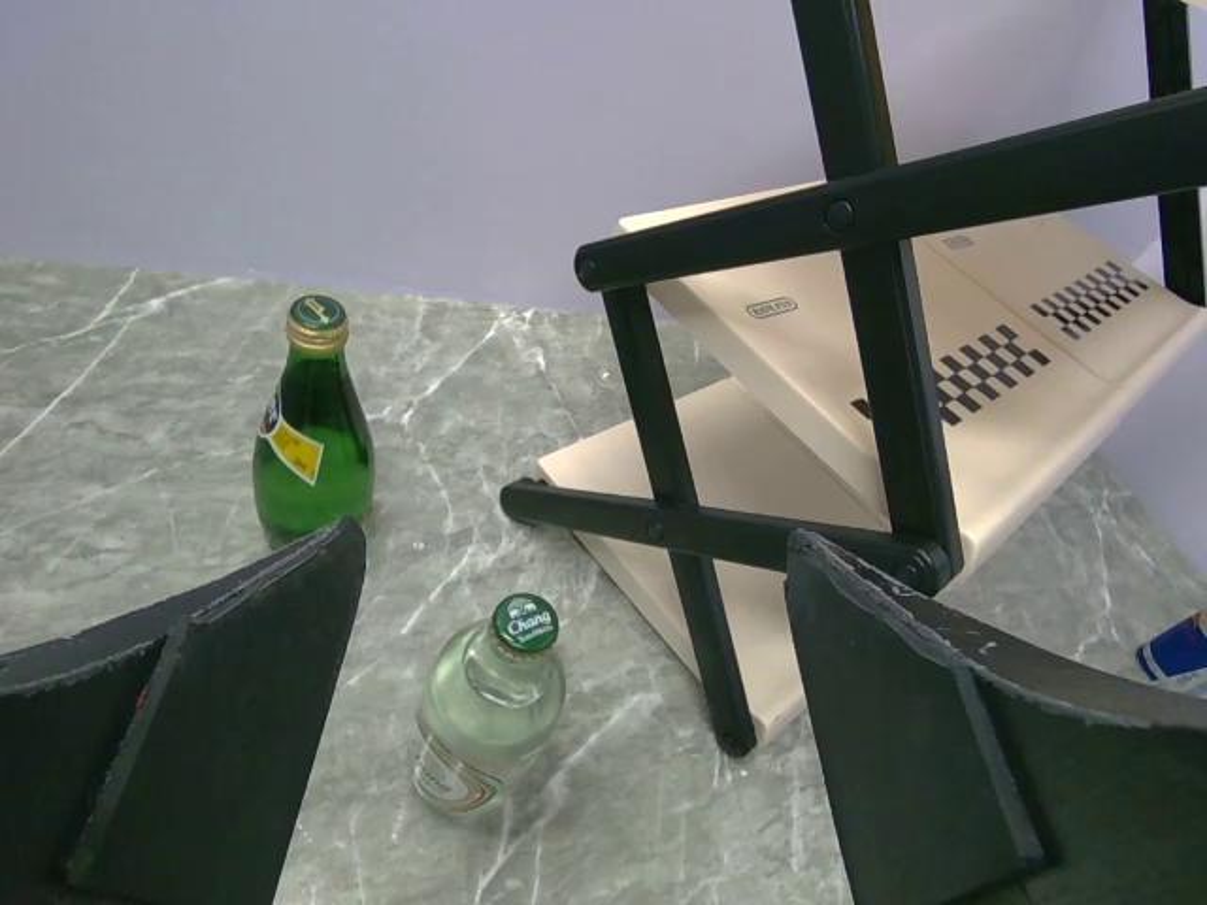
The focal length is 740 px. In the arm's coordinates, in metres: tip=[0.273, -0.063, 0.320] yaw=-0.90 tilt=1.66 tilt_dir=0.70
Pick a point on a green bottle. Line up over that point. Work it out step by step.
Green bottle: at (312, 462)
Spot straight below the gripper: below the picture
Gap right in the picture ≈ -0.098 m
Gap up in the picture ≈ 0.180 m
Picture right, in the arm's axes = (cos(yaw), sin(yaw)) = (cos(-0.90), sin(-0.90)) = (0.622, -0.783)
Picture up, in the arm's axes = (-sin(yaw), cos(yaw)) = (0.783, 0.622)
Move = gap right × picture right + gap up × picture up = -0.098 × (0.622, -0.783) + 0.180 × (0.783, 0.622) = (0.080, 0.189) m
New position = tip + move = (0.273, -0.063) + (0.080, 0.189) = (0.353, 0.126) m
Length of the move = √(0.080² + 0.189²) = 0.205 m
Lined up to begin with (within 0.02 m)? 0.205 ≥ 0.02, so no
